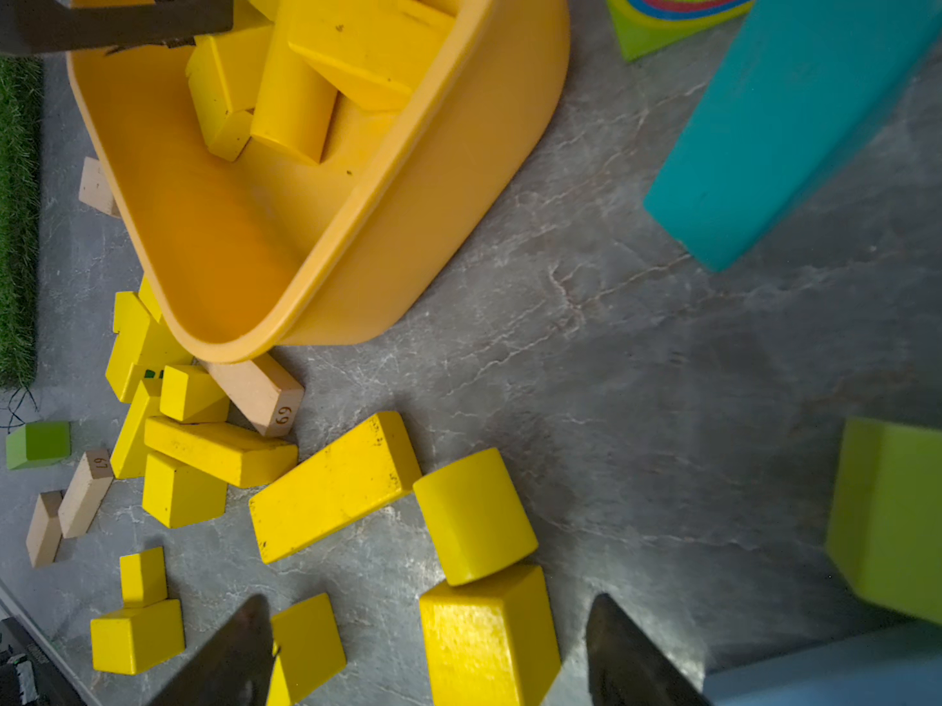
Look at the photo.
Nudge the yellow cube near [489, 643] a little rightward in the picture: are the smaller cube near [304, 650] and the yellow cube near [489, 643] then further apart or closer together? further apart
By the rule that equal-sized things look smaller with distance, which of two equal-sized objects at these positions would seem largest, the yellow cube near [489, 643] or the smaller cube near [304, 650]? the yellow cube
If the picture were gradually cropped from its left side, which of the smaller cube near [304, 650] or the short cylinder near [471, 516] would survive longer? the short cylinder
